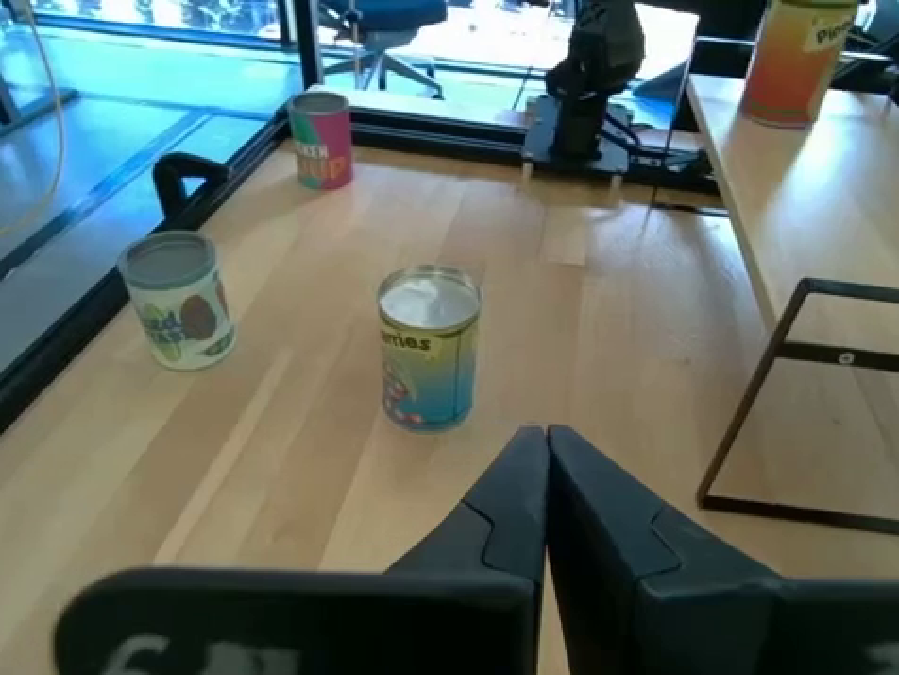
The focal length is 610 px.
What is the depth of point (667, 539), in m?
0.066
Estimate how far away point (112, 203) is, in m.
2.299
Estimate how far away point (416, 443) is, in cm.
43.3
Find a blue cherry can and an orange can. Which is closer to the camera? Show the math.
Blue cherry can: pixel (431, 299), depth ~ 39.7 cm
Orange can: pixel (801, 59), depth ~ 50.0 cm
Compare the depths: 39.7 < 50.0
Closer: blue cherry can
